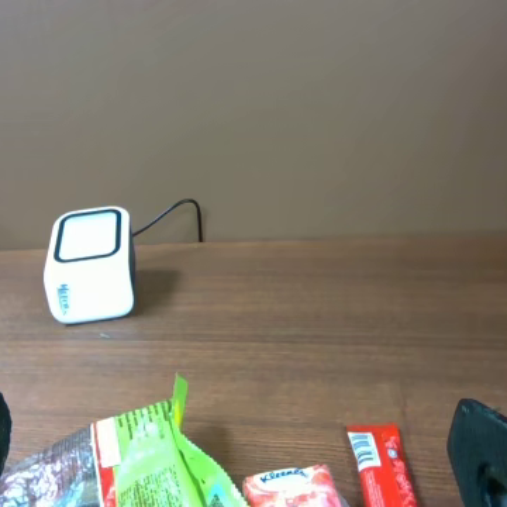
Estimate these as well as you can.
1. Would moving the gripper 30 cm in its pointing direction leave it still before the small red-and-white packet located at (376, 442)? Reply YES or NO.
NO
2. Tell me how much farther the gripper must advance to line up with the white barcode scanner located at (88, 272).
34.6 cm
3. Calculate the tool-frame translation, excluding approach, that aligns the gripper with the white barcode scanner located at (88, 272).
Left by 14.8 cm and down by 14.3 cm
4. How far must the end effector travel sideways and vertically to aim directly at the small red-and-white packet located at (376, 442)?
Right by 9.7 cm and down by 17.0 cm
